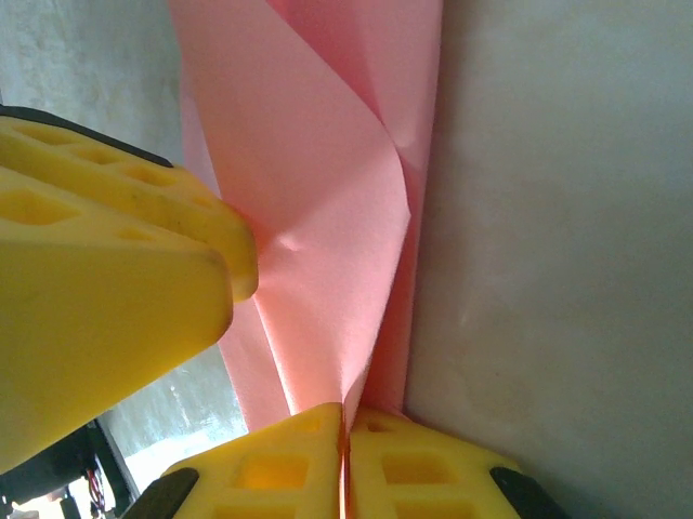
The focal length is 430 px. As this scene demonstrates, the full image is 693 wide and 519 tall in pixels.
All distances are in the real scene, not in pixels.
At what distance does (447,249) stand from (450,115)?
0.021 metres

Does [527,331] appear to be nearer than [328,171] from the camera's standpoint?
Yes

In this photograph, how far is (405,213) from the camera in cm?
7.3

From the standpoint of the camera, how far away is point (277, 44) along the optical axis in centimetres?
8.8

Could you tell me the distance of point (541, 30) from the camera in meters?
0.054

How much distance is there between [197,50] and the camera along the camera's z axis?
11.1 centimetres

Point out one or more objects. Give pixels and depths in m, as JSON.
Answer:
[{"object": "paper", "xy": [325, 215], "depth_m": 0.087}]

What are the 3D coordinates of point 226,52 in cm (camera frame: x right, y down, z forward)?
(-2.9, -5.2, 10.3)

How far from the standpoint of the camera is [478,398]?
0.234 feet

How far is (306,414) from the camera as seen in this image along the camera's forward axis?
83mm

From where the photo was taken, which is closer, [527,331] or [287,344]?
[527,331]

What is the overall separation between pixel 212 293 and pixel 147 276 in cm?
1.1

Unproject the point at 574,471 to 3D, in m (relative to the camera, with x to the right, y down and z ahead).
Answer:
(0.033, 0.030, 0.061)

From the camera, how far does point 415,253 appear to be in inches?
2.93

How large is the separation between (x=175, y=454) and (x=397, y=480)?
18.0cm

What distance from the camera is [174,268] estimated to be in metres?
0.064

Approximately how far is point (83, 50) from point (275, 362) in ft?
0.623
